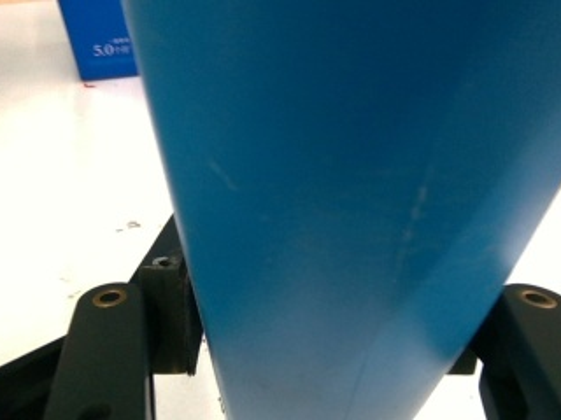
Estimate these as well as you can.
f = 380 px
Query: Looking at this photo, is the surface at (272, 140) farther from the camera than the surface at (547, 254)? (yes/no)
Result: no
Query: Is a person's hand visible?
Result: No, no hand is visible.
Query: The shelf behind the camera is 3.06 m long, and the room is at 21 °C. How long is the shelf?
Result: 3.06 m
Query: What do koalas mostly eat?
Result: Eucalyptus leaves
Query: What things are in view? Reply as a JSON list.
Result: ["large smooth blue object", "blue item with white print", "black gripper parts", "white surface"]
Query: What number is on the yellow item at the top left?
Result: The item at the top left is blue, not yellow, and it shows 5.0.
